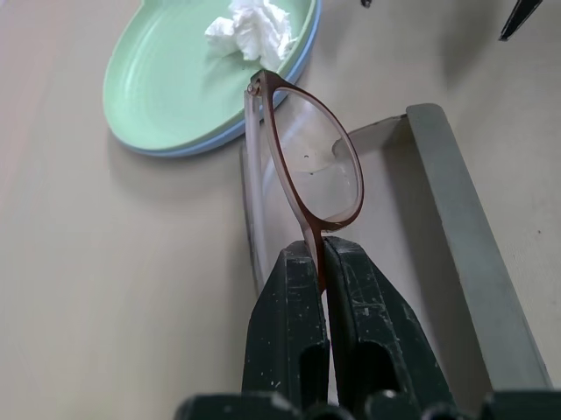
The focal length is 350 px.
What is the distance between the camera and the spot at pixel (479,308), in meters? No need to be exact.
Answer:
0.13 metres.
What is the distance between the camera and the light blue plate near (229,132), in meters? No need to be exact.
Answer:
0.22 metres.
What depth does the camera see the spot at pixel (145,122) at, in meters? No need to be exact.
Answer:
0.27 metres.
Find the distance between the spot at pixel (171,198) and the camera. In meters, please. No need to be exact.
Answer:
0.24 metres.
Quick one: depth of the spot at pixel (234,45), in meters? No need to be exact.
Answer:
0.25 metres.
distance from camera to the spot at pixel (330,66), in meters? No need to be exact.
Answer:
0.22 metres.
